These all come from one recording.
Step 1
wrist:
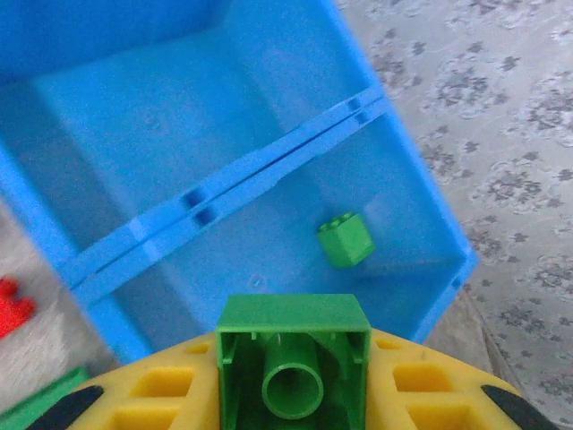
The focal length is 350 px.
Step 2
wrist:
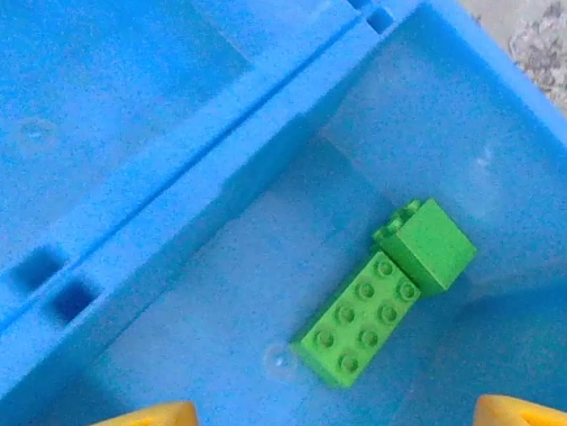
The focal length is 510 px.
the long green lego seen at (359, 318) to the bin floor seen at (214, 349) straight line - 7 centimeters
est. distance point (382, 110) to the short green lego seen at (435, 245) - 7 centimeters
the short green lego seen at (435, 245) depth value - 25 centimeters
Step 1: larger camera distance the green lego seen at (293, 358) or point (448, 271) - Point (448, 271)
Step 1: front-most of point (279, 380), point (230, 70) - Point (279, 380)
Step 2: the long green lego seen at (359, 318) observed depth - 24 centimeters
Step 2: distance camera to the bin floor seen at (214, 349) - 24 centimeters
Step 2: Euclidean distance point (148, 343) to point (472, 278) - 17 centimeters
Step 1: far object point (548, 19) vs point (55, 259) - Point (548, 19)
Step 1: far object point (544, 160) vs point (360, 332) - Point (544, 160)
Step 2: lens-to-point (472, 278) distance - 27 centimeters
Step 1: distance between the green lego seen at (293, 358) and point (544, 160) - 36 centimeters
